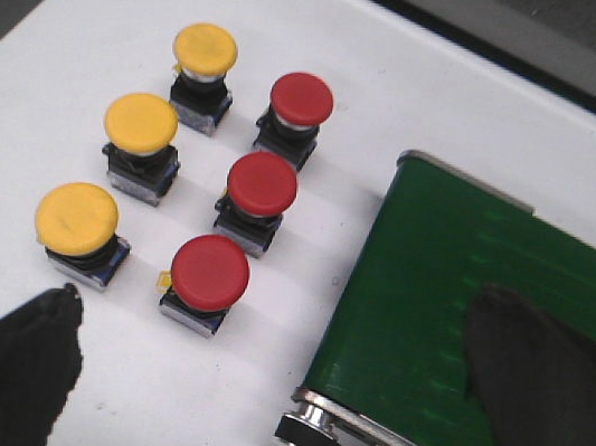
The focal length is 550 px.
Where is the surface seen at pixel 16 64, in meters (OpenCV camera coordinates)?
(-0.193, -0.109, 0.368)

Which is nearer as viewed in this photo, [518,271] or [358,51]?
[518,271]

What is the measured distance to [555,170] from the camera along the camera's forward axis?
43.2 centimetres

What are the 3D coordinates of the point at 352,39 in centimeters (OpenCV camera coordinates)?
(4.4, -14.9, 44.1)

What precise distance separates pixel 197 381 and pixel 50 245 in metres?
0.115

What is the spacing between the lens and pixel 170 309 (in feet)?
0.994

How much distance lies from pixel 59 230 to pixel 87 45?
0.613 feet

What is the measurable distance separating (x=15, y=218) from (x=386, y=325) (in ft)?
0.743

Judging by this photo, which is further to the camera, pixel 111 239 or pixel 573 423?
pixel 111 239

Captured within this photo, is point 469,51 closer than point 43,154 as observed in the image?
No

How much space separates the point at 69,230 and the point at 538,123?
36.5 centimetres

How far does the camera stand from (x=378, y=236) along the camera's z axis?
0.994 ft

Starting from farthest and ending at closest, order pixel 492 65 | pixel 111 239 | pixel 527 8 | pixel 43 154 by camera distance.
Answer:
pixel 492 65, pixel 527 8, pixel 43 154, pixel 111 239

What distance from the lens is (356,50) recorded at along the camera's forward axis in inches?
17.21

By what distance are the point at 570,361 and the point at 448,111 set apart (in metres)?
0.379

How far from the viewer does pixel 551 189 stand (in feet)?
1.390

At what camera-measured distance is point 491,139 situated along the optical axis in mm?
430

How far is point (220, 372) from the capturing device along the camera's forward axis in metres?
0.320

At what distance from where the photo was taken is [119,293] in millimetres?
325

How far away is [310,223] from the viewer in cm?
36.9

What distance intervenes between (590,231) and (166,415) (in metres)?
0.324

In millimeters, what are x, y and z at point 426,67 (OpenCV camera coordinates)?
(104, -127, 446)

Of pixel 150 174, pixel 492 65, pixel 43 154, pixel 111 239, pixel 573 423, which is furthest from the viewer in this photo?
pixel 492 65
